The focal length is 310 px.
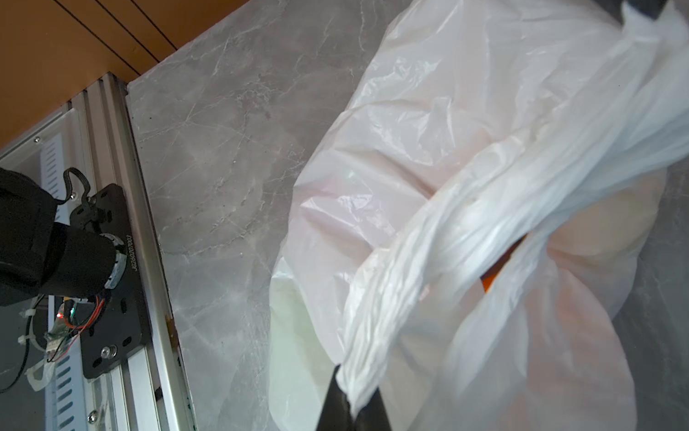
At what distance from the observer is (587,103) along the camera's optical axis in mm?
78

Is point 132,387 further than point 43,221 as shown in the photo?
Yes

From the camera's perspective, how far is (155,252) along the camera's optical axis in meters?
0.353

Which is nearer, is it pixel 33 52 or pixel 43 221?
pixel 43 221

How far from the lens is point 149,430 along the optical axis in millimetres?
286

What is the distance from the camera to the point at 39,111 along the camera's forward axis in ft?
1.609

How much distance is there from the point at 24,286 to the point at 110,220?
127 millimetres

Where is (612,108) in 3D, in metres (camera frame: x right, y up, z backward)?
(0.068, 0.025, -0.075)

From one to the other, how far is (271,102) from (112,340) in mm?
286

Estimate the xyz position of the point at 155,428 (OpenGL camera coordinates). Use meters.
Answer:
(-0.167, -0.176, -0.285)

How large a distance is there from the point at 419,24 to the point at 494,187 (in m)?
0.106

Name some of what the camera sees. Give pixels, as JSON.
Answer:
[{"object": "orange fruit", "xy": [492, 273]}, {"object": "knot", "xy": [648, 30]}]

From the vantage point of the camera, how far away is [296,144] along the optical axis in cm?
34.0

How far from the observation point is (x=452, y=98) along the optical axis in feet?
0.453

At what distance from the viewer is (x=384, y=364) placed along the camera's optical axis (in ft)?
0.275

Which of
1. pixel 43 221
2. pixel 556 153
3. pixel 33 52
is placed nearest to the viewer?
pixel 556 153

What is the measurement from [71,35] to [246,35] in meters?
0.245

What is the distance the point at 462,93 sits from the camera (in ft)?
0.445
